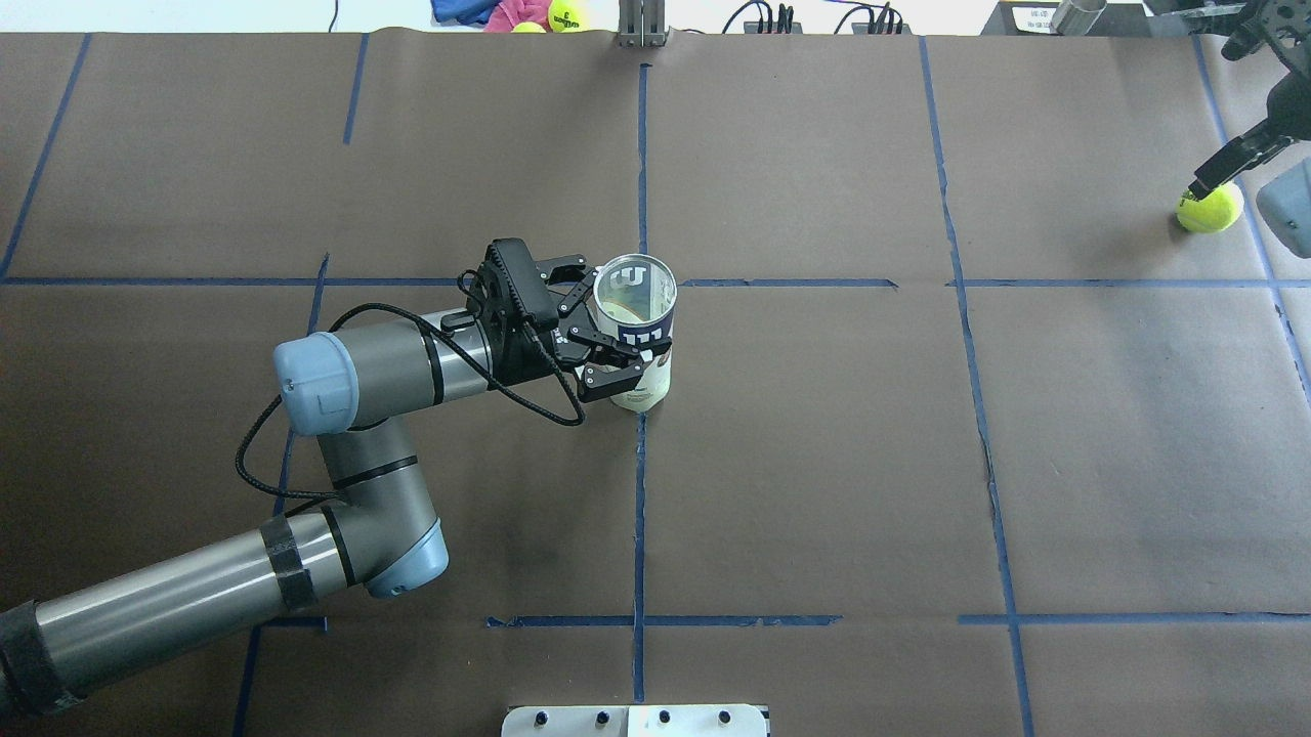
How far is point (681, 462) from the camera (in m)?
0.82
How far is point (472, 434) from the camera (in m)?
0.83
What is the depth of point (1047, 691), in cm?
73.6
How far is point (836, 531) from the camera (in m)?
0.79
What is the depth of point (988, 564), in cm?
78.1
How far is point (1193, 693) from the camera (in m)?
0.74
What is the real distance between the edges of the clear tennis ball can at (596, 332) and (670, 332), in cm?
6.9
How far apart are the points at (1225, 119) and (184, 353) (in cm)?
139.7
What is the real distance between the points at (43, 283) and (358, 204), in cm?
39.1
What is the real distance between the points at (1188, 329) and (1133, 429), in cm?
16.8
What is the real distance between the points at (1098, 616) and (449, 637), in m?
0.69
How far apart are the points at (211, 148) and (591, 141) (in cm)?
51.3
